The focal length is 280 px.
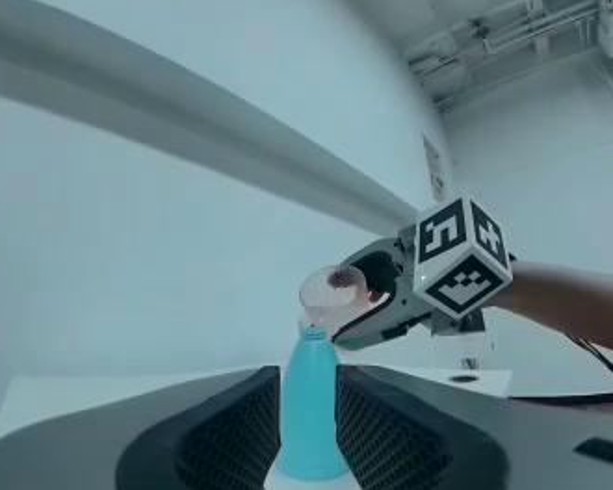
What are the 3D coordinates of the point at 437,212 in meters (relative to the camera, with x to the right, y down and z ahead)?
(0.125, -0.030, 0.253)

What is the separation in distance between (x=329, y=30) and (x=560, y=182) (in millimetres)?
2304

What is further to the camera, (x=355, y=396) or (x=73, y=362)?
(x=73, y=362)

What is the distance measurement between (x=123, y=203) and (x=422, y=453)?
28.85 inches

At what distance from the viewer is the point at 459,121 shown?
8.701ft

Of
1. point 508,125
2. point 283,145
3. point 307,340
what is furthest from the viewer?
point 508,125

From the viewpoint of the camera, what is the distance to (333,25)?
1256 mm

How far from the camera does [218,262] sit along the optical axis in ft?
2.53

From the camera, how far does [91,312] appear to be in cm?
51.8

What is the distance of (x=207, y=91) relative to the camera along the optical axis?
2.241ft

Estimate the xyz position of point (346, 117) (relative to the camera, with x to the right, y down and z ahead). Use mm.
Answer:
(174, -551, 1140)

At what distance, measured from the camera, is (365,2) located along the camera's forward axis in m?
1.72

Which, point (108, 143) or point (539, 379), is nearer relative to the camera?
point (108, 143)

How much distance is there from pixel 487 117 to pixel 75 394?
345.5 centimetres

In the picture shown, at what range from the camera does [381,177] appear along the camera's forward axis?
1.28 meters

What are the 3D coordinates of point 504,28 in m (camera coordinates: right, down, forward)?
(1.823, -1.965, 1.851)

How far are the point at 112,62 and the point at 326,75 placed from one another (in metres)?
0.84

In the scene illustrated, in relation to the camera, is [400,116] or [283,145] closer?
[283,145]

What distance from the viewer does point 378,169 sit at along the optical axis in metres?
1.27

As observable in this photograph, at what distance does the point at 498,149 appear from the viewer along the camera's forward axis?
2.35 m

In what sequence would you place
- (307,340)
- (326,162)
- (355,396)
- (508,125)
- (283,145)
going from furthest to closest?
(508,125) > (326,162) > (283,145) > (307,340) > (355,396)

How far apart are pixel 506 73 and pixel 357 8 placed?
1804 millimetres

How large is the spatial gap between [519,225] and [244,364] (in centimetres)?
252.6
